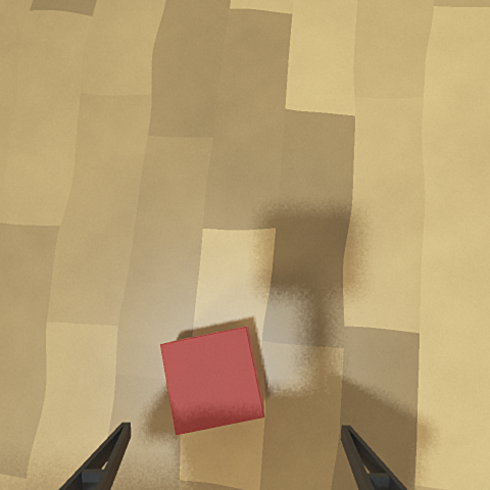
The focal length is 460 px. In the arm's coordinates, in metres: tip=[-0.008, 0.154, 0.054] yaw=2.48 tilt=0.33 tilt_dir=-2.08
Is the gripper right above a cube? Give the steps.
Cube: at (212, 380)
Where the gripper would land: (240, 407)
Offset right in the picture ≈ -0.013 m
Offset up in the picture ≈ 0.010 m
Picture right, in the arm's axes = (cos(yaw), sin(yaw)) = (cos(2.48), sin(2.48)) = (-0.789, 0.614)
Picture up, in the arm's axes = (-sin(yaw), cos(yaw)) = (-0.614, -0.789)
Move = offset right × picture right + offset up × picture up = -0.013 × (-0.789, 0.614) + 0.010 × (-0.614, -0.789) = (0.004, -0.016) m
Goal = tip + move = (-0.008, 0.154) + (0.004, -0.016) = (-0.004, 0.138) m
Length of the move = √(0.004² + (-0.016)²) = 0.016 m
Lined up (within 0.02 m)? 0.016 < 0.02, so yes
